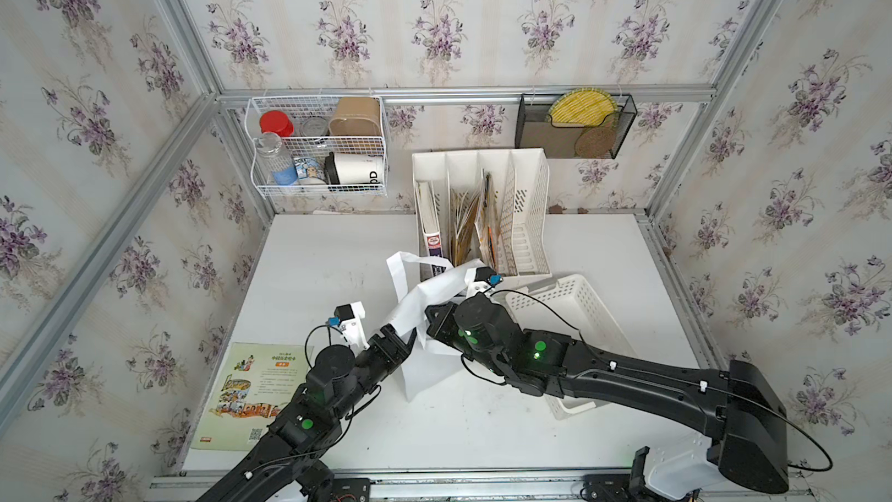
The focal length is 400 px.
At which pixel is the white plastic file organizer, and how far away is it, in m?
(491, 205), 0.902 m
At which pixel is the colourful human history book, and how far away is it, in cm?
(487, 209), 92.3 cm
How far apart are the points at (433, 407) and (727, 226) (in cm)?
82.7
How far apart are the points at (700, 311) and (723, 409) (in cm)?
74.5
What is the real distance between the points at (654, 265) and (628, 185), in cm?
26.1
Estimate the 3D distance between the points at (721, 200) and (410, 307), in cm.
83.3
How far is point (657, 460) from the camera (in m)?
0.62
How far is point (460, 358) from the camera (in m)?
0.64
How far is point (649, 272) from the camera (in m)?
1.10
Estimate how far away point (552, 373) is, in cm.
51.8
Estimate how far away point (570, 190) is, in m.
1.23
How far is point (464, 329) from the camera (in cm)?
54.5
